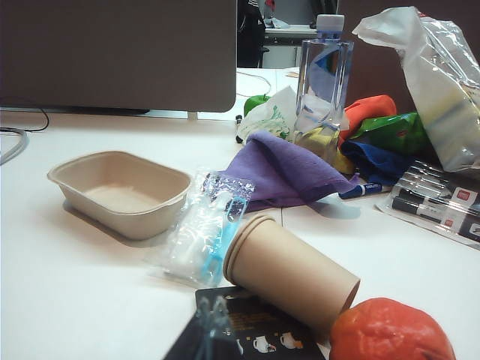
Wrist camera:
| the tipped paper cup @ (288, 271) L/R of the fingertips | right |
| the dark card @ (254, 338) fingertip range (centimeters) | 19.8 |
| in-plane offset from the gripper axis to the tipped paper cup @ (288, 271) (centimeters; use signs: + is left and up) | -4.1, -11.5 |
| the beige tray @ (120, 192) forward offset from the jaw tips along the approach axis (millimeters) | 350 |
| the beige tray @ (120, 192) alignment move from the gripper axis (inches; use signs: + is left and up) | 6.8, -6.7 |
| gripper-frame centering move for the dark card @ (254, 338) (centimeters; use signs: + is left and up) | -1.5, -16.3 |
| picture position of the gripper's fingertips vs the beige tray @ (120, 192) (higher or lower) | lower |
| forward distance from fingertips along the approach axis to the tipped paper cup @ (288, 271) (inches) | 5.5 |
